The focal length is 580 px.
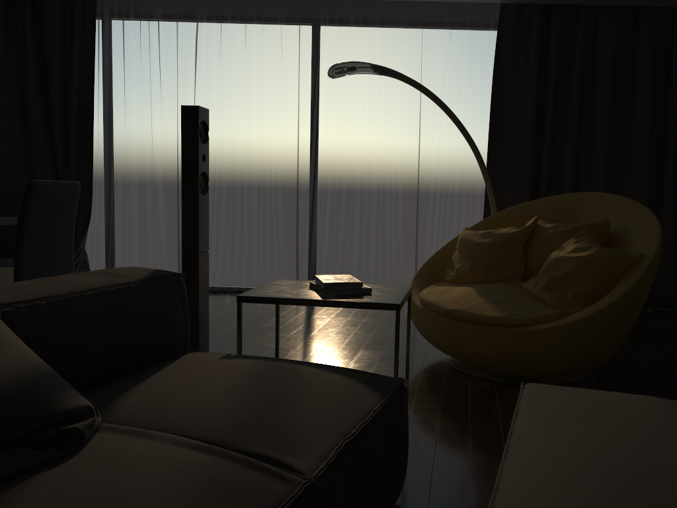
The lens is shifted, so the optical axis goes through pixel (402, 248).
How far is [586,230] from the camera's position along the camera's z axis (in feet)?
10.5

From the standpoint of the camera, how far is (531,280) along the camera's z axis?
314cm

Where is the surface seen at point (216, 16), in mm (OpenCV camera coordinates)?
(-1659, -2072, 5197)

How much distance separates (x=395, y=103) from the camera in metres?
5.19

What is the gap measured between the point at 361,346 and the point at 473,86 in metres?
2.76

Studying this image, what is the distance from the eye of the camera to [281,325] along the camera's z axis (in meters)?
4.12

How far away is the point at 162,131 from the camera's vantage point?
528cm

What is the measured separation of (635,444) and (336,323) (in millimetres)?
3186

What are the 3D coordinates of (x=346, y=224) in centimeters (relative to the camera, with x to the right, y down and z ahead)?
(-51, -22, 534)

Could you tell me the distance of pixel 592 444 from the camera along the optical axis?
4.12ft

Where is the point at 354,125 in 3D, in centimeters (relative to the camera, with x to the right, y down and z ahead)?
(-44, -111, 525)

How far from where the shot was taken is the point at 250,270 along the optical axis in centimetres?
534

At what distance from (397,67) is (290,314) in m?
2.36

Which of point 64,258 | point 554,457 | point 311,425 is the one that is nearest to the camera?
point 554,457

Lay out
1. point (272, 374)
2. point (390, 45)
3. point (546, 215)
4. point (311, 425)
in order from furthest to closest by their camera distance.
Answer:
1. point (390, 45)
2. point (546, 215)
3. point (272, 374)
4. point (311, 425)

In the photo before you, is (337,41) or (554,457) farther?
(337,41)

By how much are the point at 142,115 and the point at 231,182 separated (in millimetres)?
984

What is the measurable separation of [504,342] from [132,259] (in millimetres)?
3952

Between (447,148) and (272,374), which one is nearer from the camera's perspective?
(272,374)

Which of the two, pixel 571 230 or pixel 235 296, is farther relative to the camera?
pixel 235 296

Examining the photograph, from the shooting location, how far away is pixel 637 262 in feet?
9.27

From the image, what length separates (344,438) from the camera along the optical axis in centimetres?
134

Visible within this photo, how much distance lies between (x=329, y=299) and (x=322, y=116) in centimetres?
344
